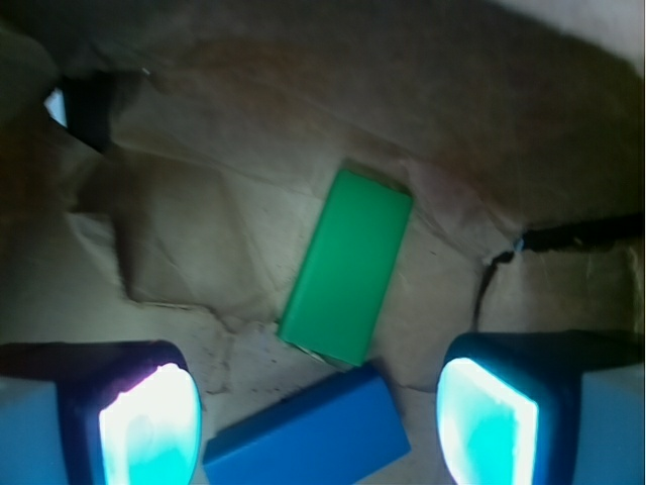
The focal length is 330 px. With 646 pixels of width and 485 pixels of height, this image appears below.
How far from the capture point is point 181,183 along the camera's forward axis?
0.418ft

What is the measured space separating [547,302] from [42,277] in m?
0.182

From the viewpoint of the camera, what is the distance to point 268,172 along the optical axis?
0.132 meters

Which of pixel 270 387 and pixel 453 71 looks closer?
pixel 453 71

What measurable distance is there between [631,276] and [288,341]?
9.7 centimetres

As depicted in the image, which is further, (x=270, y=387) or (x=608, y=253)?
(x=270, y=387)

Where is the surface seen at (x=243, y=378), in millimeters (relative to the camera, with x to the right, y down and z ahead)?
(-24, 49, 125)

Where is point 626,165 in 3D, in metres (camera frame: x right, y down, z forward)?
(0.073, -0.019, 0.068)

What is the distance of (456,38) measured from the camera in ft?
0.233

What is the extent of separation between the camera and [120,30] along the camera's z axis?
0.072 m

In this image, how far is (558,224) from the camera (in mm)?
98

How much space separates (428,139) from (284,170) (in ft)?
0.179

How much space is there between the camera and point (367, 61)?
8.8 centimetres

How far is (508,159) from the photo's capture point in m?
0.094

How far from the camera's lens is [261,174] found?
0.433ft

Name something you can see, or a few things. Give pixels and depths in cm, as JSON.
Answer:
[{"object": "bright blue block", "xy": [308, 434], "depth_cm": 10.6}, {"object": "green block", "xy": [347, 268], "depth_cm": 11.6}]

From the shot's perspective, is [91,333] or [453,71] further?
[91,333]

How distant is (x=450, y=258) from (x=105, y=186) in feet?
0.451
